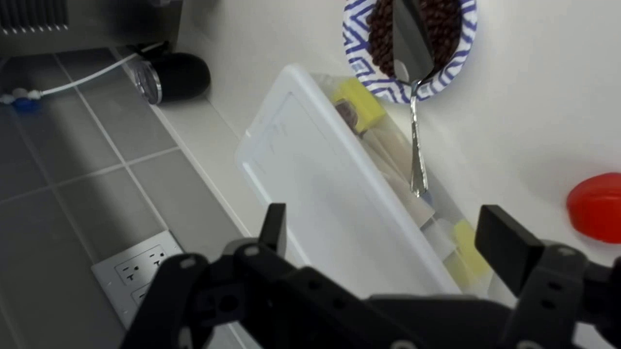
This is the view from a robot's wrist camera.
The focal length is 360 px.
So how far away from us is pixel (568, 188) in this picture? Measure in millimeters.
I'd estimate 336 mm.
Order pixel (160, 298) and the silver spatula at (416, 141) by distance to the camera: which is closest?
Pixel (160, 298) is closer to the camera.
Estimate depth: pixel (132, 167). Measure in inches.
Close to 23.9 in.
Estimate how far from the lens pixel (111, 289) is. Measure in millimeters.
Around 482 mm.
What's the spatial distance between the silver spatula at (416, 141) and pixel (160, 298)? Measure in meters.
Around 0.374 m.
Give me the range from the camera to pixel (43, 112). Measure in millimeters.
Approximately 601 mm.
